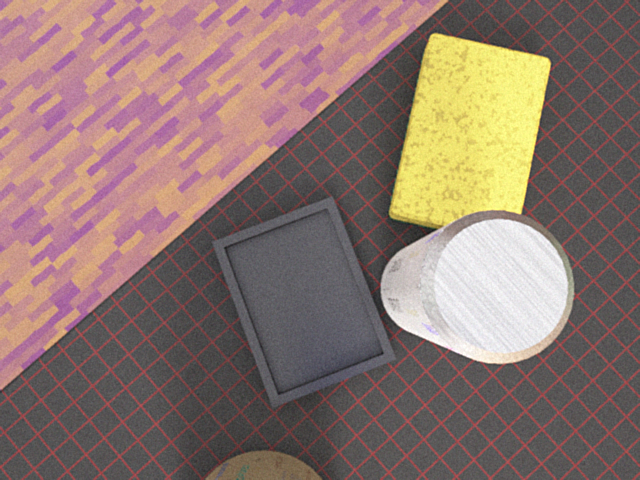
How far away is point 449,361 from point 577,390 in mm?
75

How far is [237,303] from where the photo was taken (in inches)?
12.06

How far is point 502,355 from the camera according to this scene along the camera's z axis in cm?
18.3

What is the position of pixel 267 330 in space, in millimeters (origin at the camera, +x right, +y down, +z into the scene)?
(-30, 52, 313)

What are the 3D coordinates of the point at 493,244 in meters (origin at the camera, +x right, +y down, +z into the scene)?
(0.059, 0.002, 0.186)

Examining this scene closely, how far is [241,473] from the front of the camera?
26.6 cm

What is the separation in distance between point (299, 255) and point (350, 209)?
0.041 metres

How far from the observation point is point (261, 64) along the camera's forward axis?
3.889 feet

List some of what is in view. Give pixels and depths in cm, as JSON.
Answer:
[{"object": "sponge", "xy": [468, 132], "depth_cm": 30.2}]

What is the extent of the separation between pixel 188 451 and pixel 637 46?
1.176 feet

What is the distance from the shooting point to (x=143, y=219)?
1153 mm

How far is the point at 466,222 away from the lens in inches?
7.41

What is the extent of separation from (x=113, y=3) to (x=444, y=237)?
4.071ft

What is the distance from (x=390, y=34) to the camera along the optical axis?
3.909 ft

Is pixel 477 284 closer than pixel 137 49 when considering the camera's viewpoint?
Yes

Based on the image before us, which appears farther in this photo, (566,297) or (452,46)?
(452,46)

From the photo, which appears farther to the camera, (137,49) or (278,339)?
(137,49)

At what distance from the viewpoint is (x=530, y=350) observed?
0.603 feet
